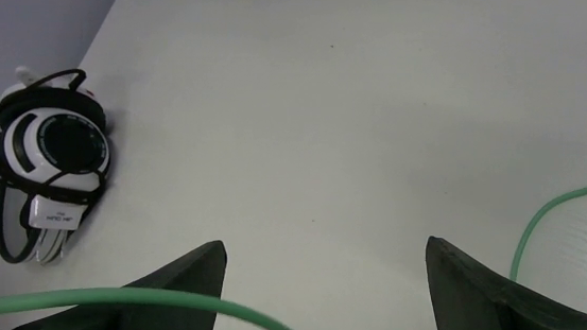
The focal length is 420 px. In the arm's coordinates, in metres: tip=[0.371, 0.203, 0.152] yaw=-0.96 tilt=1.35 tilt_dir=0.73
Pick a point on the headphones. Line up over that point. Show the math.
Headphones: at (53, 143)
Spot straight below the gripper: (430, 304)
Error right in the picture ≈ -0.334 m
Error up in the picture ≈ 0.177 m
Picture right, in the arm's axes = (cos(yaw), sin(yaw)) = (cos(-0.96), sin(-0.96)) = (0.574, -0.819)
Picture up, in the arm's axes = (-sin(yaw), cos(yaw)) = (0.819, 0.574)
Move = error right · picture right + error up · picture up = -0.334 · (0.574, -0.819) + 0.177 · (0.819, 0.574) = (-0.047, 0.375) m
Target = tip + move = (0.371, 0.203) + (-0.047, 0.375) = (0.324, 0.578) m
Distance to move = √((-0.047)² + 0.375²) = 0.378 m
Lined up before moving (within 0.02 m)? 0.378 ≥ 0.02, so no
